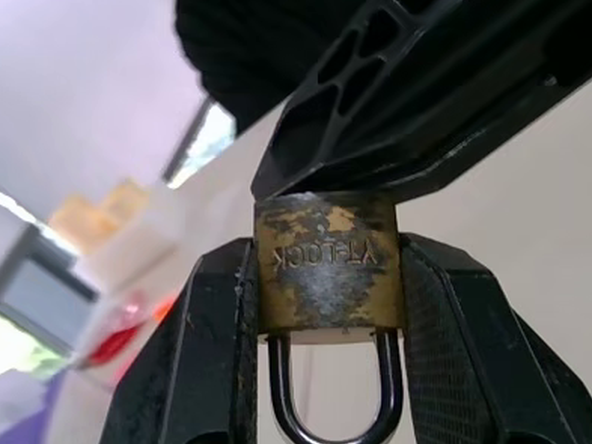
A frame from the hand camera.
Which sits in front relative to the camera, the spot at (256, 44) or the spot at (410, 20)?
spot at (410, 20)

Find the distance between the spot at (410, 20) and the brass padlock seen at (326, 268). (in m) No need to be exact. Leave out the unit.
0.04

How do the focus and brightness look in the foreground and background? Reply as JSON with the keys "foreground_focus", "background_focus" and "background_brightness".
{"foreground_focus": "fairly sharp", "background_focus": "blurry", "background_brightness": "bright"}

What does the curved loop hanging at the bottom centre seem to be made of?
Shiny metal, probably steel

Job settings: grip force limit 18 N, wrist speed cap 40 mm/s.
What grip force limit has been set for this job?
18 N

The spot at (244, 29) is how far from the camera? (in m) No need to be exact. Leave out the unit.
0.84

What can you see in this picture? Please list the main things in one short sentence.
A worn padlock held between two black gripper fingers, another black slotted part above it, a pale surface, and blurry red, orange, tan and purple items in the background.

